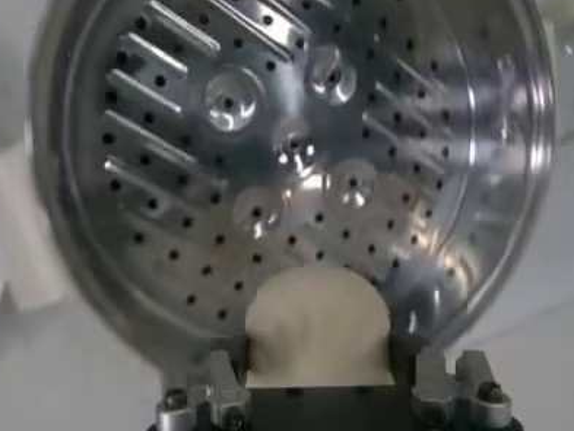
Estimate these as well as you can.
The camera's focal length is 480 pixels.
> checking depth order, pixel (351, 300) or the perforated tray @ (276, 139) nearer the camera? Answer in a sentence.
Pixel (351, 300) is closest.
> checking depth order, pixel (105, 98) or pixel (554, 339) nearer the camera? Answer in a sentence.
Pixel (105, 98) is closest.
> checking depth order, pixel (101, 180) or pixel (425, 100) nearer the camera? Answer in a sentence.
Pixel (101, 180) is closest.
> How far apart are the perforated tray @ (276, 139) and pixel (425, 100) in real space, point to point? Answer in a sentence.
That's roughly 11.4 centimetres.
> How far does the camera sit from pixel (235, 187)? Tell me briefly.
About 31.4 centimetres.
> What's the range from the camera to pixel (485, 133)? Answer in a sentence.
Pixel (485, 133) sits about 34.0 centimetres away.
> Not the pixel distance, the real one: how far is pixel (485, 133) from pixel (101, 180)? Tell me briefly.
Somewhere around 25.9 centimetres.
